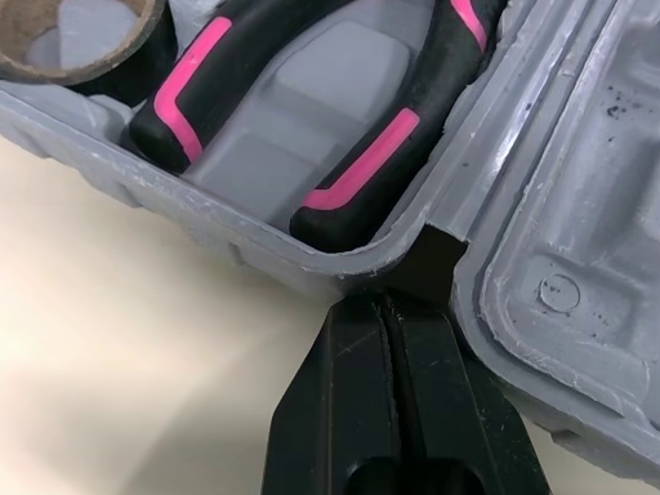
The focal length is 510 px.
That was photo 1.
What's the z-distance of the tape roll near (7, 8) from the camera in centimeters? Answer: Maybe 11.0 centimetres.
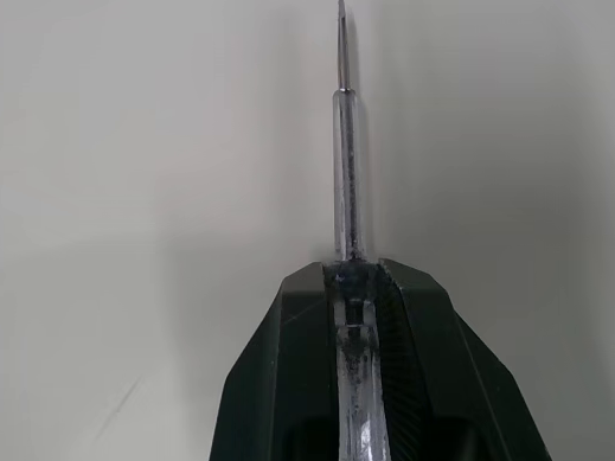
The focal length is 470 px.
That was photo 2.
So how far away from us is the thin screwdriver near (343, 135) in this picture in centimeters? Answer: Estimated at 10.7 centimetres.
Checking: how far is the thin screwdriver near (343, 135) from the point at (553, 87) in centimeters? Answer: My estimate is 5.5 centimetres.
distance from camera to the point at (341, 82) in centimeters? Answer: I'd estimate 11.1 centimetres.
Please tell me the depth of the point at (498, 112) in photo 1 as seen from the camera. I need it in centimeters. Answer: 9.3 centimetres, roughly.
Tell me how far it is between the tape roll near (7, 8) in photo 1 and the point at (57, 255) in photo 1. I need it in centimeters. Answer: That's roughly 5.5 centimetres.
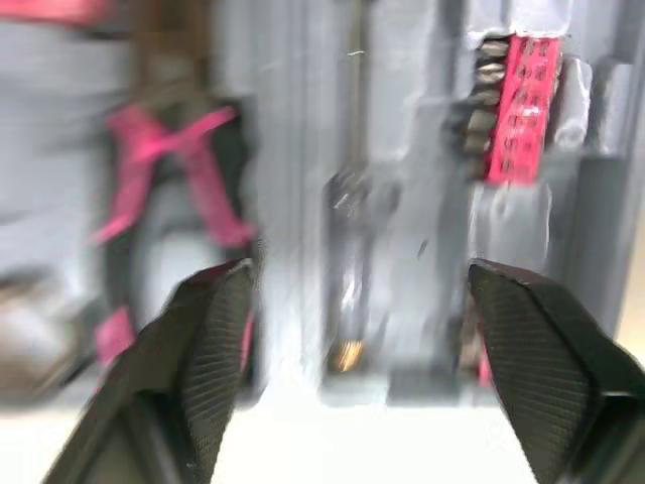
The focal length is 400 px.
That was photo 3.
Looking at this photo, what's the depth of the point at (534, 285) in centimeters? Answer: 7.5 centimetres or so.
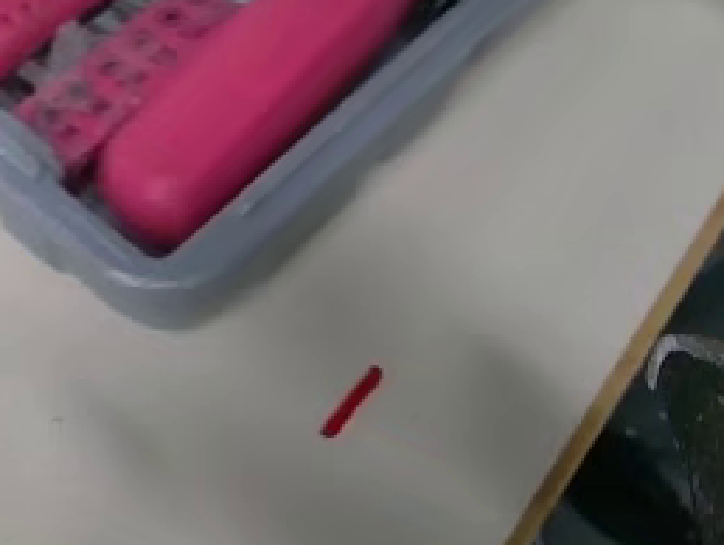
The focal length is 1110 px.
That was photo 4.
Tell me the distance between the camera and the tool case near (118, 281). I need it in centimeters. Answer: I'd estimate 16.7 centimetres.
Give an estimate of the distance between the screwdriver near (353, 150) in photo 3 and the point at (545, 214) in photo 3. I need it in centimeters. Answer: I get 7.9 centimetres.
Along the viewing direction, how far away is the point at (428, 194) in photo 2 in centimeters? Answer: That's 10.8 centimetres.
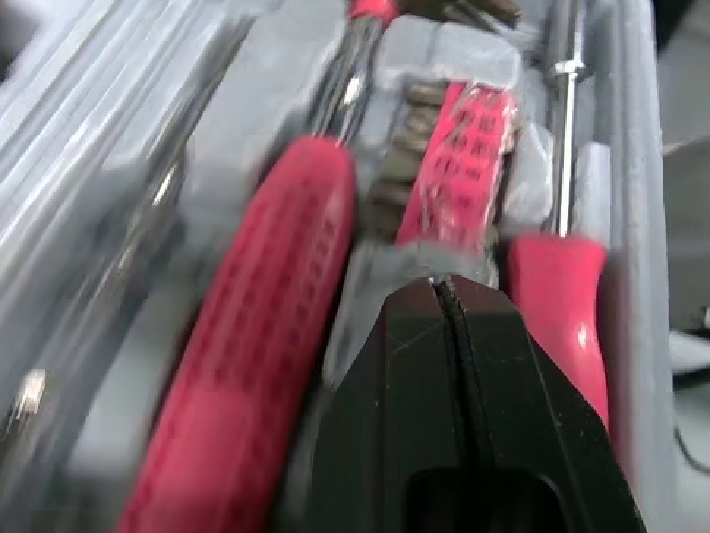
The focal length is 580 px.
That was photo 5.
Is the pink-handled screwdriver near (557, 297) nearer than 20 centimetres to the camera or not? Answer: yes
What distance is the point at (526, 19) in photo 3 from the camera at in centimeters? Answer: Close to 13.0 centimetres.
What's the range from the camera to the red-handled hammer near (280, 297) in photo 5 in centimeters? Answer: The camera is 10.5 centimetres from the red-handled hammer near (280, 297) in photo 5.
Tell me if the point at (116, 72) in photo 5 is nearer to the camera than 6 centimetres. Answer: no
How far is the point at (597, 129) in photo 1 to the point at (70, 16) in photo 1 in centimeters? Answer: Best guess: 11.7 centimetres.
